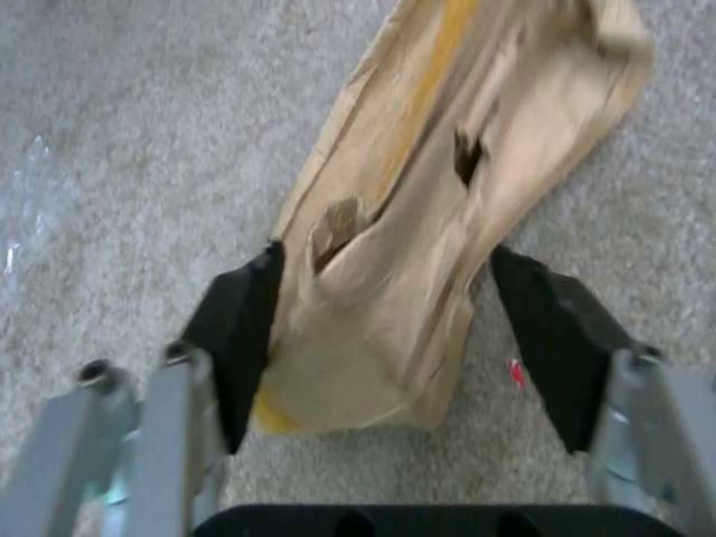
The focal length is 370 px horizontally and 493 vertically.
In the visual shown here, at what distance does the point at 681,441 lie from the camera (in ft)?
0.203

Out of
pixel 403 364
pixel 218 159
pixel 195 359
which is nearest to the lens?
pixel 195 359

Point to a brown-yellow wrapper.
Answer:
[403, 224]

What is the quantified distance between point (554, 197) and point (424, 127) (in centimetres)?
6.3

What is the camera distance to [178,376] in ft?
0.232

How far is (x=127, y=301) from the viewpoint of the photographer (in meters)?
0.173

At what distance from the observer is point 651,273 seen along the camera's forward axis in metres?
0.131

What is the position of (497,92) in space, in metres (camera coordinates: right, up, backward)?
(0.048, 0.046, -0.126)

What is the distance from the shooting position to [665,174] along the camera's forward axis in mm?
137

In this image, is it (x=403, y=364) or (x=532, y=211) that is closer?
(x=403, y=364)

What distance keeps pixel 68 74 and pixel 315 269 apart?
0.211 m

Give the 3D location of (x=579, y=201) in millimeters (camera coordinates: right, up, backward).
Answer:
(86, 20, -142)

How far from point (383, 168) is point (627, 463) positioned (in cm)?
8.6

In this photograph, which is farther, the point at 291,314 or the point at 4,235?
the point at 4,235

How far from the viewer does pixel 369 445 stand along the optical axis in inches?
5.41

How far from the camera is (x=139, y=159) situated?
19.1 cm

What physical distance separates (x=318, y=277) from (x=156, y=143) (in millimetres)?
137

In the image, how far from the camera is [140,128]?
19.5cm
